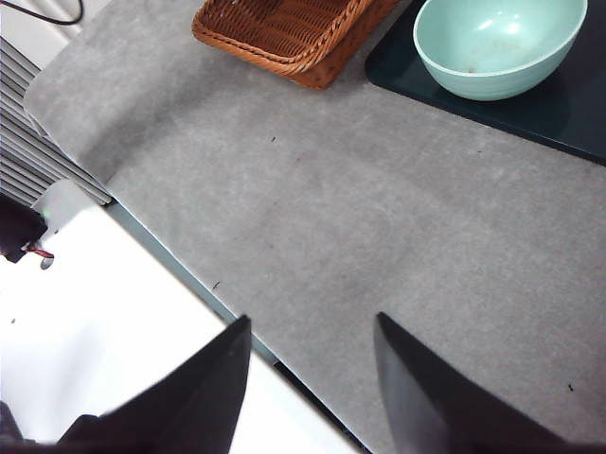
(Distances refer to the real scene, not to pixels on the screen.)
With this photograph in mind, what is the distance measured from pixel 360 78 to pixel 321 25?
9.4cm

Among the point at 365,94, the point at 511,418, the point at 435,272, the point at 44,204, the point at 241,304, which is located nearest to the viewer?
the point at 511,418

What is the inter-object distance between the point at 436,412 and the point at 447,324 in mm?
233

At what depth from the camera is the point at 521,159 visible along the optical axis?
32.7 centimetres

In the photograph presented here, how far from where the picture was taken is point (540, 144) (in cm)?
32.8

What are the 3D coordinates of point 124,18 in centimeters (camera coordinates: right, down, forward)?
(-29.0, -32.4, 67.0)

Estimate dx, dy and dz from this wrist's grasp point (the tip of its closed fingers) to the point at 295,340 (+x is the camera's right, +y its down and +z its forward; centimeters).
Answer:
(-1.2, 5.9, 20.7)

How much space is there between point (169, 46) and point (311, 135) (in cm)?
29.9

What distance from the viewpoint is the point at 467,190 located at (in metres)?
0.332

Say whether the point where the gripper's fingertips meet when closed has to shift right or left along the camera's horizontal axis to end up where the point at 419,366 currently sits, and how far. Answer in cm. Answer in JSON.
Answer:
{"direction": "right", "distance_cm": 2.2}

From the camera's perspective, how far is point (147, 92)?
1.818ft

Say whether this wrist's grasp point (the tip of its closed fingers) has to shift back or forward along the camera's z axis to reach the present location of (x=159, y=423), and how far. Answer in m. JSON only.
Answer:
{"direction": "back", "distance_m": 0.052}

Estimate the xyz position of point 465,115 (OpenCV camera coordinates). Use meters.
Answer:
(0.130, -0.093, 0.361)

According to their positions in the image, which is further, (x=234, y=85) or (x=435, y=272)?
(x=234, y=85)

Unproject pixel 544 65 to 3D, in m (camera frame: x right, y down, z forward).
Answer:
(0.163, -0.111, 0.298)

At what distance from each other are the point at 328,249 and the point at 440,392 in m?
0.275

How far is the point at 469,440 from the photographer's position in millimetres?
66

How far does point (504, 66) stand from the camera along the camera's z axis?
0.366m

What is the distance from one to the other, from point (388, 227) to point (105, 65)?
0.515 meters

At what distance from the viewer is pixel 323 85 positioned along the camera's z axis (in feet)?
1.410

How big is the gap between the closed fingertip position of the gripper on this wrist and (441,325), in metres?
0.198

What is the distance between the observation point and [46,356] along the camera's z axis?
41.7 cm

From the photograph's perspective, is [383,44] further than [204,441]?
Yes

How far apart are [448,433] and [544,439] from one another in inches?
0.57

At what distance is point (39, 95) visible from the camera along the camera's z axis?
2.172 feet

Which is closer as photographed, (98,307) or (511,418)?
(511,418)

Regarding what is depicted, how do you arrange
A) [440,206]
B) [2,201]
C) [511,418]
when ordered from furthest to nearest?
[2,201] → [440,206] → [511,418]
